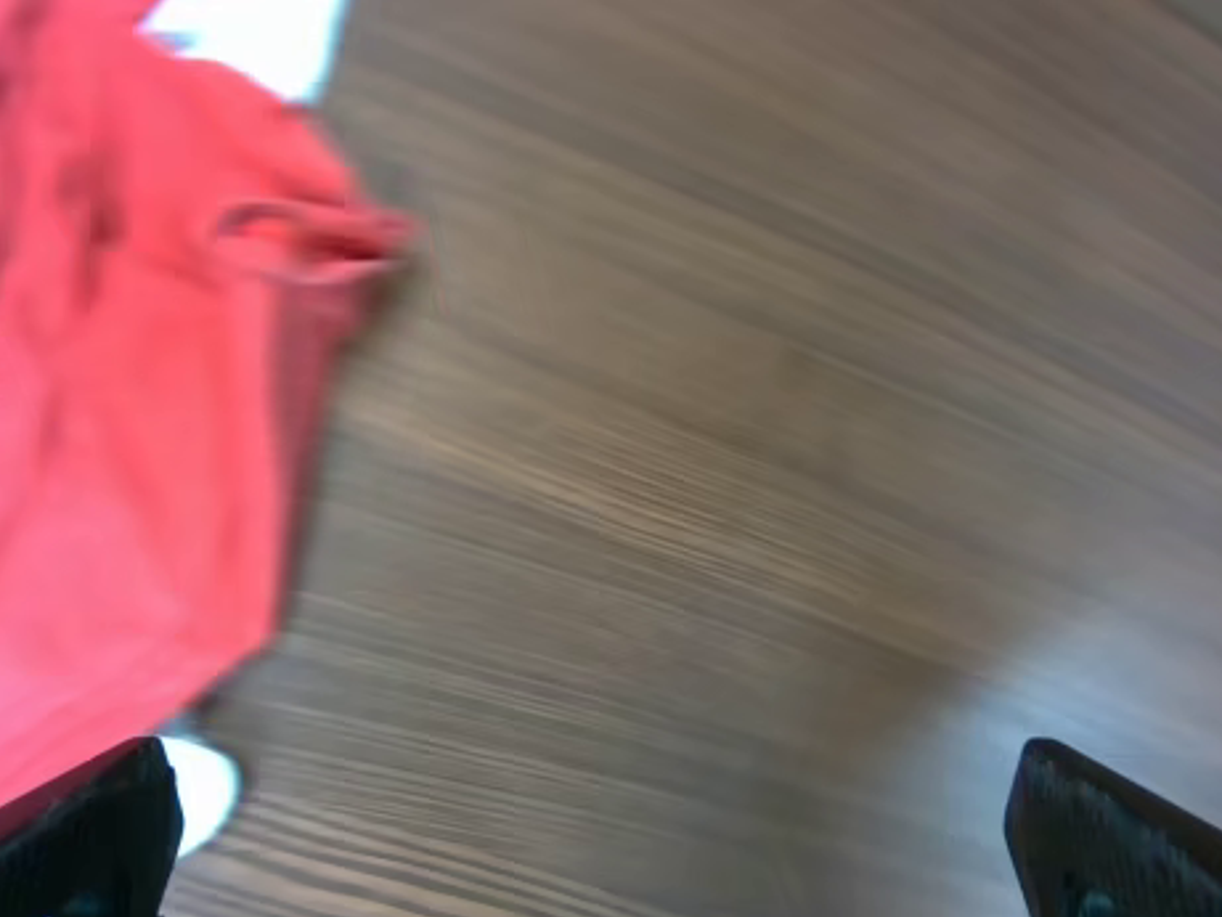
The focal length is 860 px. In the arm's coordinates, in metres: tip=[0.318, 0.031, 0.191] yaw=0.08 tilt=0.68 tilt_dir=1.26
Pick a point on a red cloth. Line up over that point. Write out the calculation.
Red cloth: pixel (35, 178)
Going straight down, the gripper lands at: (410, 671)
Gap right in the picture ≈ -0.117 m
Gap up in the picture ≈ 0.142 m
Picture right, in the arm's axes = (cos(yaw), sin(yaw)) = (cos(0.08), sin(0.08)) = (0.997, 0.080)
Picture up, in the arm's axes = (-sin(yaw), cos(yaw)) = (-0.080, 0.997)
Move = gap right × picture right + gap up × picture up = -0.117 × (0.997, 0.080) + 0.142 × (-0.080, 0.997) = (-0.128, 0.132) m
Target = tip + move = (0.318, 0.031) + (-0.128, 0.132) = (0.190, 0.163) m
Distance to move = √((-0.128)² + 0.132²) = 0.184 m
Lined up before moving (within 0.02 m)? 0.184 ≥ 0.02, so no
